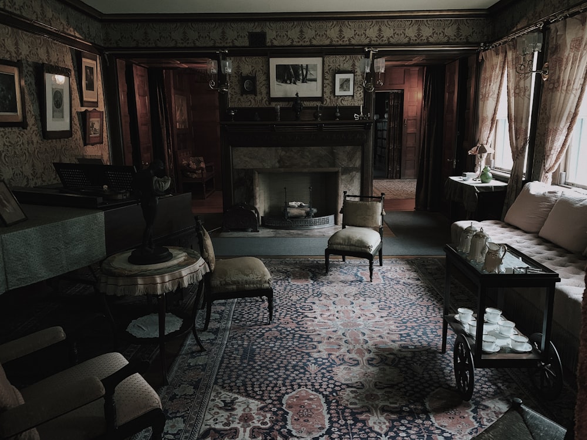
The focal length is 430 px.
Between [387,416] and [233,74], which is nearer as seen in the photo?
[387,416]

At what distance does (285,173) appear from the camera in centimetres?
753

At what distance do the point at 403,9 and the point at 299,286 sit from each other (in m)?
4.55

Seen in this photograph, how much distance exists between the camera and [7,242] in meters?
2.80

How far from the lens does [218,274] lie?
358 cm

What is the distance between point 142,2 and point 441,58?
4.88m

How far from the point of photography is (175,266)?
2.88 m

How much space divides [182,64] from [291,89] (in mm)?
2575

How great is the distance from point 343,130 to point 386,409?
505 cm

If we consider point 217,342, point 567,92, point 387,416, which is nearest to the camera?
point 387,416

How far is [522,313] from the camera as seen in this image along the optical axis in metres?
3.53

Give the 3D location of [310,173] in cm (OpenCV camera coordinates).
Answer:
(30, -80, 750)

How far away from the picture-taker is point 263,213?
751 cm

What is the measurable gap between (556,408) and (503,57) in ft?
16.1

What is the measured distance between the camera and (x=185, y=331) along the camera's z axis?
3.05 metres

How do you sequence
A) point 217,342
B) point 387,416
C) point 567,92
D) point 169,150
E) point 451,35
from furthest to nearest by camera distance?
point 169,150 → point 451,35 → point 567,92 → point 217,342 → point 387,416

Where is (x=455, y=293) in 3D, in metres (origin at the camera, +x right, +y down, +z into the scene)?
(1.63, 0.74, 4.34)

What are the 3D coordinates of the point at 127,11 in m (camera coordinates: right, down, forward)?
(-2.48, -3.12, 6.47)

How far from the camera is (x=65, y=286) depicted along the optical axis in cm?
463

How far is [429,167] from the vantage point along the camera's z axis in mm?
8258

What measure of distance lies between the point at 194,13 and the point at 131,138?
2601 mm

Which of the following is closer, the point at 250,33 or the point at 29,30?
the point at 29,30

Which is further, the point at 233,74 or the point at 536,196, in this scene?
the point at 233,74
